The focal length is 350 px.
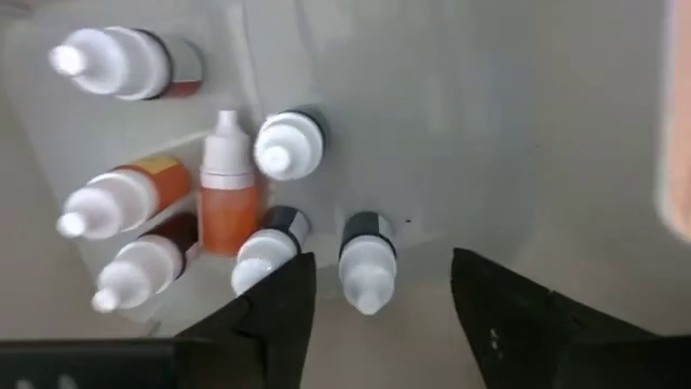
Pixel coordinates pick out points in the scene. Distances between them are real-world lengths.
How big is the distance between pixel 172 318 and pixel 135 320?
0.057ft

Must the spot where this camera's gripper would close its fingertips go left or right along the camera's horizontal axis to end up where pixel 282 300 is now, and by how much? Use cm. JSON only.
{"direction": "left", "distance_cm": 2.4}

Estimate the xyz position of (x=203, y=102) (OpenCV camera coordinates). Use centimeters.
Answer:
(-5.2, -3.4, 12.4)

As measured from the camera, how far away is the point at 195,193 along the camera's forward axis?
133mm

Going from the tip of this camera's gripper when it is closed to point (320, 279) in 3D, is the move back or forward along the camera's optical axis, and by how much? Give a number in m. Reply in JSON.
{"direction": "forward", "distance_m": 0.031}

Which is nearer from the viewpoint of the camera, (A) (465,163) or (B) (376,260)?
(B) (376,260)

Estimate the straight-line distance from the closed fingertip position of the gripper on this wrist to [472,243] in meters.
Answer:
0.045

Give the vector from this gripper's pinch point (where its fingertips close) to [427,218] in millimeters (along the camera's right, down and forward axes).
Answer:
(20, -11, 23)

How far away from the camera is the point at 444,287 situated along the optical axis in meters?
0.139

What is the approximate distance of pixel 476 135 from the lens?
0.123 metres

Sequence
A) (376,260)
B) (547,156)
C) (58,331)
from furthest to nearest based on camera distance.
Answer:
(58,331) > (547,156) > (376,260)

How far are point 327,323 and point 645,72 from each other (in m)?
0.146

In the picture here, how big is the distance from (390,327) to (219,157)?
9.5 cm

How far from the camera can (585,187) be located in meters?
0.126

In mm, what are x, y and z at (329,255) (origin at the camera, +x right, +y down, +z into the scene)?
(-7, 23, 138)

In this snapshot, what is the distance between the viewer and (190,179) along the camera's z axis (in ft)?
0.429

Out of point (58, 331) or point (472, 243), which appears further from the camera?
point (58, 331)

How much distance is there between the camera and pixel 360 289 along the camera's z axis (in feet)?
0.328

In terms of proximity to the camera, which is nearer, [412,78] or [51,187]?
[412,78]

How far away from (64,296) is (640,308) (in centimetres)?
24.2

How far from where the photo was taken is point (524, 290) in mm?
75

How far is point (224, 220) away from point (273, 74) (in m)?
0.053

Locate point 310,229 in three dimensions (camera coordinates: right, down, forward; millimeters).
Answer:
(-15, 12, 136)

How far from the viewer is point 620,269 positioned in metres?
0.134

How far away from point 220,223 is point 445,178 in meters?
0.081

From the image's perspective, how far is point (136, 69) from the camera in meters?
0.091

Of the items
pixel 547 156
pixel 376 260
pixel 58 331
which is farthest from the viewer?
pixel 58 331
